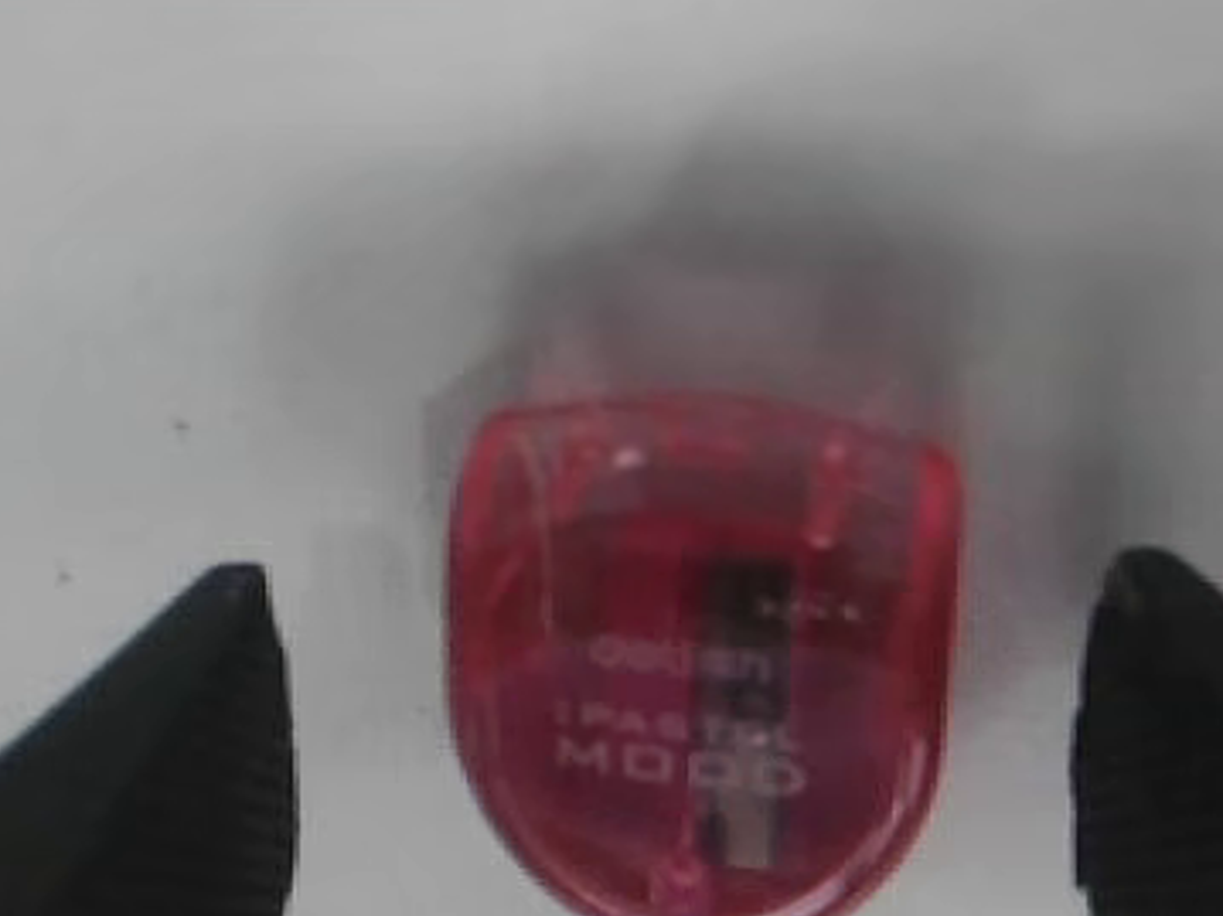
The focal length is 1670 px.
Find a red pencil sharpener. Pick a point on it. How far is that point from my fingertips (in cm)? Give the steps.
Where the fingertips would meet: pixel (670, 605), depth ≈ 12.1 cm
Red pencil sharpener: pixel (700, 583), depth ≈ 11.8 cm
Forward = object depth − fingertip depth = 11.8 − 12.1 = -0.3 cm
Right of the fingertips ≈ 0.2 cm
Down from the fingertips ≈ -0.2 cm
Distance = √(forward² + right² + down²) = √((-0.3)² + 0.2² + (-0.2)²) = 0.4 cm
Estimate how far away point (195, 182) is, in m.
0.13
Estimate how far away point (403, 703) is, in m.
0.15
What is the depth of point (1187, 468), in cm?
12.5
